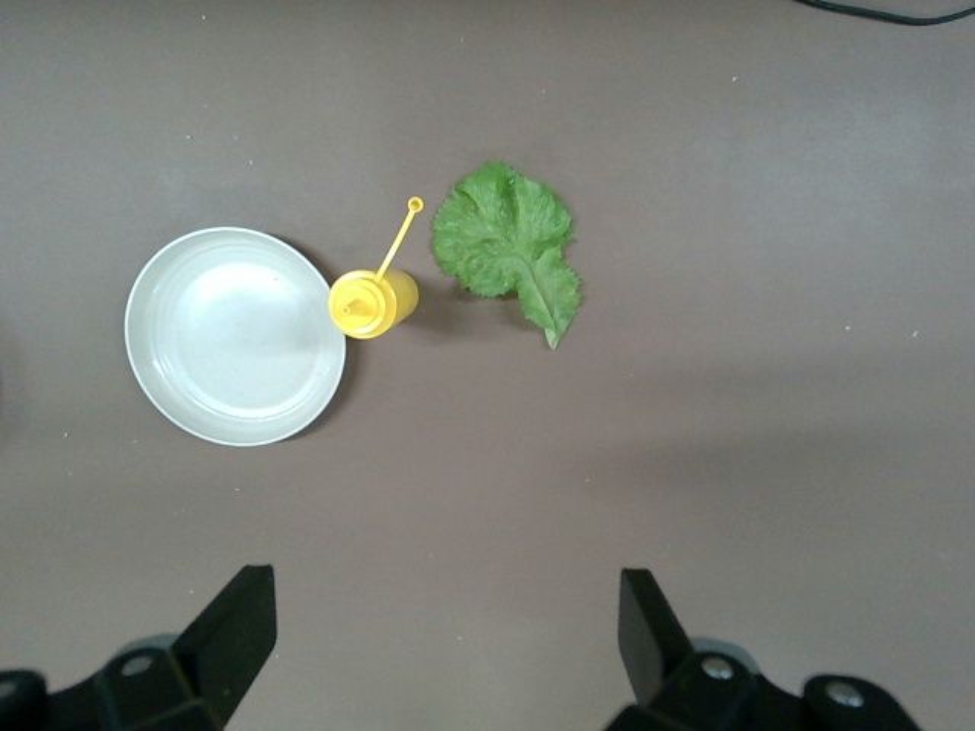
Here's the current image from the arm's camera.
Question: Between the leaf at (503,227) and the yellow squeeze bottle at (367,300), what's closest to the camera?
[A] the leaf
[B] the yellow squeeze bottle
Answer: [B]

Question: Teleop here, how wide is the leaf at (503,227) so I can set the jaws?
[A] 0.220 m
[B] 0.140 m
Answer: [B]

